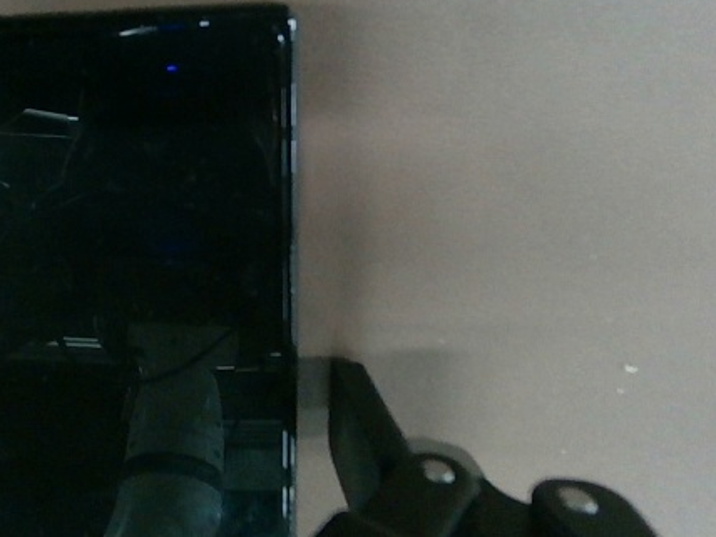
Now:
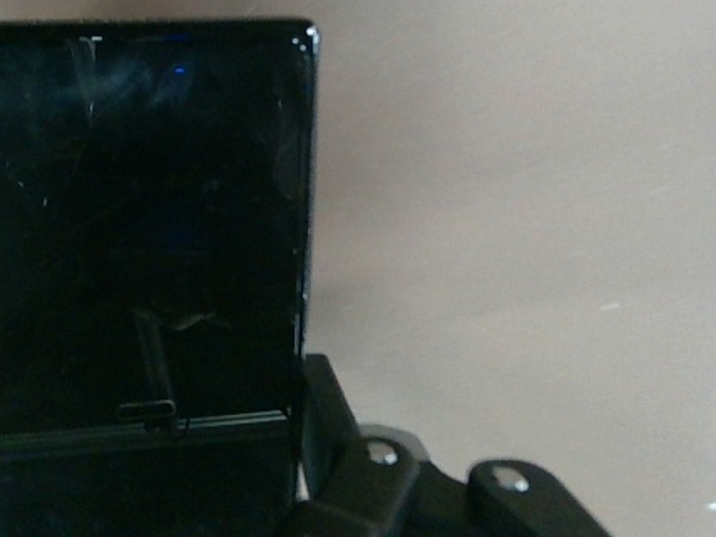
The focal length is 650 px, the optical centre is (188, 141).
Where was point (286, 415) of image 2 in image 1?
moved
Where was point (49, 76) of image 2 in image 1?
moved
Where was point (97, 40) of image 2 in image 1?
moved
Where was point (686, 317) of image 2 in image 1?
out of view
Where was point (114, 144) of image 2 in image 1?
moved
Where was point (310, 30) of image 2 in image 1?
moved
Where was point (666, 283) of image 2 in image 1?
out of view
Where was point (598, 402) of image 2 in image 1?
out of view
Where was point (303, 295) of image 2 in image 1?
moved
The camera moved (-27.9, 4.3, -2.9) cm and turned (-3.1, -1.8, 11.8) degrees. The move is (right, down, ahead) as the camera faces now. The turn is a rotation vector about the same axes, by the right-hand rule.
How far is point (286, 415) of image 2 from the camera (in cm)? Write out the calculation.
Same point in image 1: it moved, so can't triangulate
Depth ~ 13.9 cm
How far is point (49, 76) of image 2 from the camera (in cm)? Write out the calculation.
Same point in image 1: it moved, so can't triangulate
Depth ~ 11.7 cm
